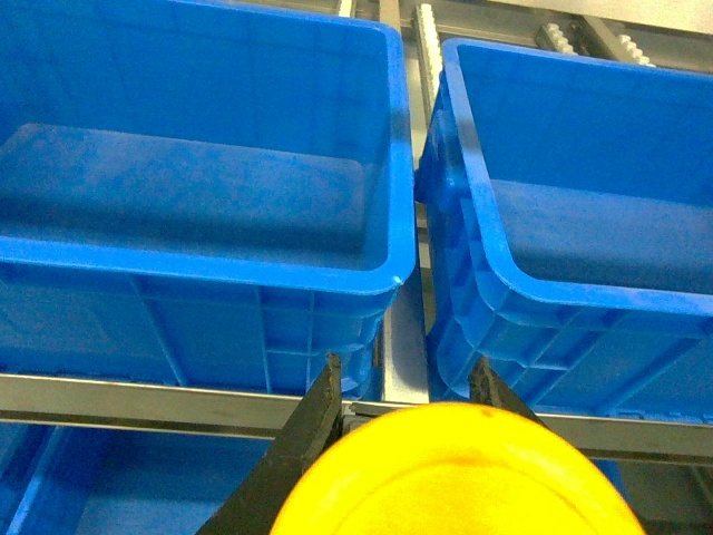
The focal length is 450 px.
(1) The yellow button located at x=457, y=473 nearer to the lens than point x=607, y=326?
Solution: yes
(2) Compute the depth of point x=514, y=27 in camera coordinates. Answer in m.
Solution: The depth is 0.979 m.
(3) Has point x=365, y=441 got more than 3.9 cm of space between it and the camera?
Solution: yes
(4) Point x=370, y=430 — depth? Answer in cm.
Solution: Looks like 7.5 cm.
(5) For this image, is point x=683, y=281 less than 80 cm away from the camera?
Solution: yes
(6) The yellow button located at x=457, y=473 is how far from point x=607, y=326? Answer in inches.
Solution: My estimate is 8.8 in.
